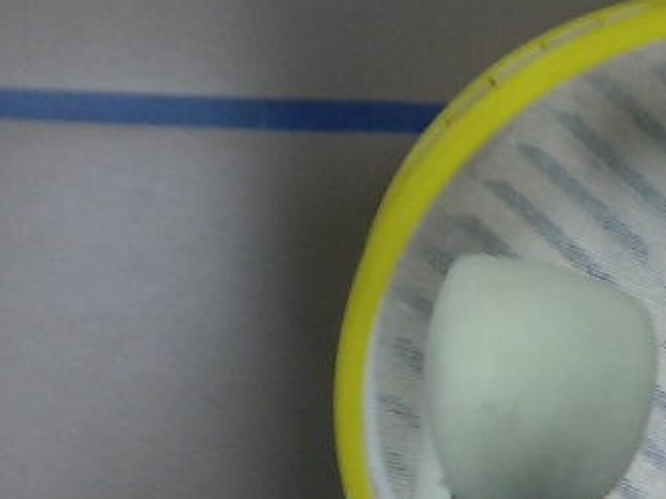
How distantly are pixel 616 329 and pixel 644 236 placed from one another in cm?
11.9

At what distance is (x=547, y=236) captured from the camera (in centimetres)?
26.0

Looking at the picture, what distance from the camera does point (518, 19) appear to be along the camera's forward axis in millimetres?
279

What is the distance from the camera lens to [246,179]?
11.82 inches

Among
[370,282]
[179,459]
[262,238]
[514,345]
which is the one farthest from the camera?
[179,459]

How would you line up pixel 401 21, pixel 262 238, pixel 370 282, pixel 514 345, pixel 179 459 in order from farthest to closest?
pixel 179 459 > pixel 262 238 > pixel 401 21 > pixel 370 282 > pixel 514 345

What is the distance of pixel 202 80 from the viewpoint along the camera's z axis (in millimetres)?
294

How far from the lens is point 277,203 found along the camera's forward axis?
30.1 cm

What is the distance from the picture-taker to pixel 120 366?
0.319 metres

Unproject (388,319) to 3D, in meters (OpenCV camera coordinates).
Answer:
(0.015, 0.018, 0.248)

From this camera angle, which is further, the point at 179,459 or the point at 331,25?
the point at 179,459

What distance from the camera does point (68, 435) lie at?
327 millimetres

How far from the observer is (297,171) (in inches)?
11.73

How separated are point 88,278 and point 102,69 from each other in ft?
0.220

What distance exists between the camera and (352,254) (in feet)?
0.991

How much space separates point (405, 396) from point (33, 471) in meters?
0.142

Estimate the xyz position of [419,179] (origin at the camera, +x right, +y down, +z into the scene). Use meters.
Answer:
(0.021, -0.017, 0.232)

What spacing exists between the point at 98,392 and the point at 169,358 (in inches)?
1.04

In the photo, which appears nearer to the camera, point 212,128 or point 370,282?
point 370,282

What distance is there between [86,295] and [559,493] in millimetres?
208

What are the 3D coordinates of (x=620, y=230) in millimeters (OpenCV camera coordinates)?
(81, -5, 259)

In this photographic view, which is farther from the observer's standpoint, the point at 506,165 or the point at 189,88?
the point at 189,88

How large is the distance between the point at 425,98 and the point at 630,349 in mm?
155
